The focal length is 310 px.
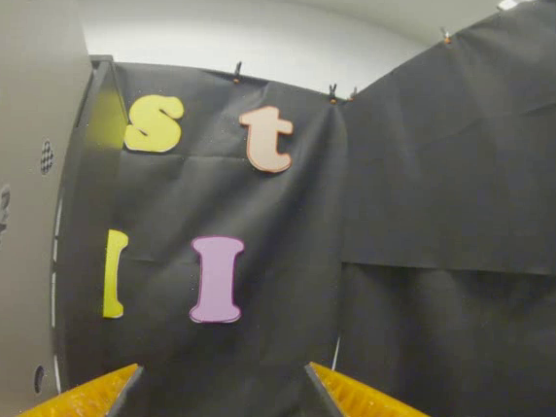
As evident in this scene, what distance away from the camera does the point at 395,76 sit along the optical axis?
0.853m

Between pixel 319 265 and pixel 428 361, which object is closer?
pixel 428 361

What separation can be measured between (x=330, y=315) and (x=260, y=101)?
0.872m

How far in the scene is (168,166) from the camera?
93.1cm

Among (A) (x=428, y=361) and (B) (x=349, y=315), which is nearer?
(A) (x=428, y=361)

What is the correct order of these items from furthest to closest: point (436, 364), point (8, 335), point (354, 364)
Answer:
point (354, 364)
point (436, 364)
point (8, 335)

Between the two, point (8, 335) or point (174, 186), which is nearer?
point (8, 335)

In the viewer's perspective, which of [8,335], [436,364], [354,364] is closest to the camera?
[8,335]

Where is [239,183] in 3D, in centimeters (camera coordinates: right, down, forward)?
(-12.0, -9.3, 99.4)

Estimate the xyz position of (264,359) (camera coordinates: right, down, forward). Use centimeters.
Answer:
(-2.6, 55.5, 90.6)

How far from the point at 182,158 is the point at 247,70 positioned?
0.554 meters

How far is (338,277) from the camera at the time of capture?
0.986 meters

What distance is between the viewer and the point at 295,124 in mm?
1085

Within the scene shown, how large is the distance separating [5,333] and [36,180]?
0.673 feet

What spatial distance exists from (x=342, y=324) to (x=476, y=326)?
1.590ft

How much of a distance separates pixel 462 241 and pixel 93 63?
798mm

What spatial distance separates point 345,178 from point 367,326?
1.803 feet

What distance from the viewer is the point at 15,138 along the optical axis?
21.3cm

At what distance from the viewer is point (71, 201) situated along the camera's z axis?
37.3 centimetres

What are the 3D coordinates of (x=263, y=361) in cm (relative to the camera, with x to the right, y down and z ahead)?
(-2.9, 56.3, 90.4)

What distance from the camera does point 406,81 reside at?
800 mm

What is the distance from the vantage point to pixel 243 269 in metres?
0.941

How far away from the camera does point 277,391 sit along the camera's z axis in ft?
2.893
